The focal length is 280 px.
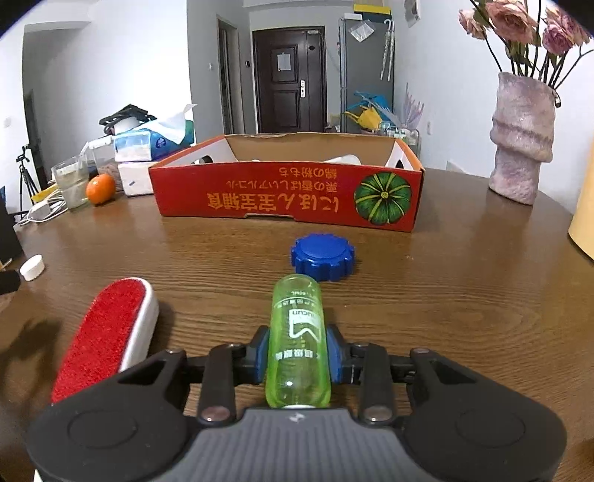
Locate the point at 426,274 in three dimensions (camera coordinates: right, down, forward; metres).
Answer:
(0.110, 0.006, 0.221)

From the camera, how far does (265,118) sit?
4157 mm

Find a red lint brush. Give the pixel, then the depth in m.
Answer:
(108,330), 0.140 m

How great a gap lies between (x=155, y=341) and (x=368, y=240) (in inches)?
8.33

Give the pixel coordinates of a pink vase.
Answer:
(520, 137)

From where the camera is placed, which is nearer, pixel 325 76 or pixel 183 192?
pixel 183 192

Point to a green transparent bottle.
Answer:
(297, 341)

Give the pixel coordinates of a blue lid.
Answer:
[322,257]

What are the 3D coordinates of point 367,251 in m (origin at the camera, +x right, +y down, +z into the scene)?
(0.065, -0.015, 0.254)

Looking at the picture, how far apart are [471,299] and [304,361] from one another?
161 mm

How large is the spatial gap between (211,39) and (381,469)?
3574 mm

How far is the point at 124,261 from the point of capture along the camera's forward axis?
0.839ft

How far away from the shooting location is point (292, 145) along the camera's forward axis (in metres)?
0.46

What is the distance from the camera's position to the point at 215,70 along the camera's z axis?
252.5 centimetres

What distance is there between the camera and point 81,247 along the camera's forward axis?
0.29 meters

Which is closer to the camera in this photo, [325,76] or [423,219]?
[423,219]

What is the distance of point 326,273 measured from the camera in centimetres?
21.7

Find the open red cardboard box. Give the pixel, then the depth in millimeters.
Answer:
(290, 193), 284 millimeters

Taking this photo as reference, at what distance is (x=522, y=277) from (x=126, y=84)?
3.32 metres

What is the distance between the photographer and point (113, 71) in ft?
6.17

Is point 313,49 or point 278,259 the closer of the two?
point 278,259

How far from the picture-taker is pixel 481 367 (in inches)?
5.56
